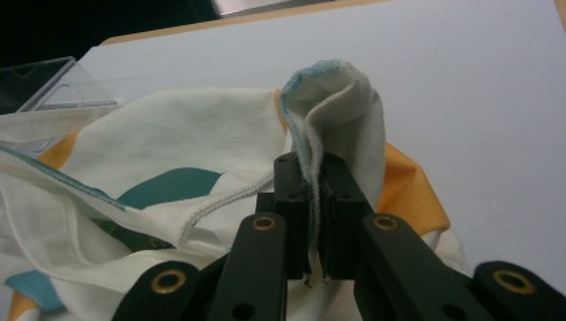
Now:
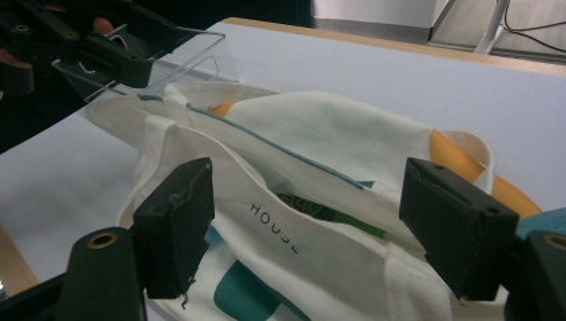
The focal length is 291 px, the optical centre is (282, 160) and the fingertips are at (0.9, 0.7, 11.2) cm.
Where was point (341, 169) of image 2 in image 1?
[206, 167]
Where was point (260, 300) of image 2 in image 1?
out of view
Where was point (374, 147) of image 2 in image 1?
[233, 130]
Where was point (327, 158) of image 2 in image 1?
[192, 158]
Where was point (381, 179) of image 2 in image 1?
[248, 164]
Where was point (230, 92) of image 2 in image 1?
[81, 118]
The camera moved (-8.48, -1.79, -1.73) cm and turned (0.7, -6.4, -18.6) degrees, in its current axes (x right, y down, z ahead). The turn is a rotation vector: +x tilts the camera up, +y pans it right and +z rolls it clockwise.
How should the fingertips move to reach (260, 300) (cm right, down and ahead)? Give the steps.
Match in image 1: out of view, so can't triangulate
Depth by eye ≈ 20.8 cm
Right of the camera = (x - centre x) × depth / focal length = (260 - 282) × 20.8 / 291 = -1.6 cm
Down from the camera = (y - centre y) × depth / focal length = (300 - 160) × 20.8 / 291 = 10.0 cm
From the fingertips = (right, down, depth) - fingertips = (-1.6, 10.0, 20.8) - (0.9, 0.7, 11.2) = (-2.5, 9.3, 9.6) cm
Is that point where the fingertips would close? no
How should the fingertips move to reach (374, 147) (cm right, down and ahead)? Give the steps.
Match in image 1: (233, 130)
Lens distortion: small
With the camera's turn undone = (233, 130) rotated by (-0.7, 6.4, 18.6) degrees = (277, 125)
Parallax in x = 277 - 374 = -97 px
Pixels from centre = 277 - 282 = -5 px
Depth = (focal length × move right - pixels from centre × move ahead) / parallax = (291 × (-8.48) - (-5) × (-1.73)) / (-97) = (-2467.68 - 8.65) / (-97) = -2476.33 / (-97) = 25.5 cm
Right of the camera = (x - centre x) × depth / focal length = (374 - 282) × 25.5 / 291 = 8.1 cm
Down from the camera = (y - centre y) × depth / focal length = (147 - 160) × 25.5 / 291 = -1.1 cm
From the fingertips = (right, down, depth) - fingertips = (8.1, -1.1, 25.5) - (0.9, 0.7, 11.2) = (7.2, -1.8, 14.3) cm
Is that point where the fingertips would close? no
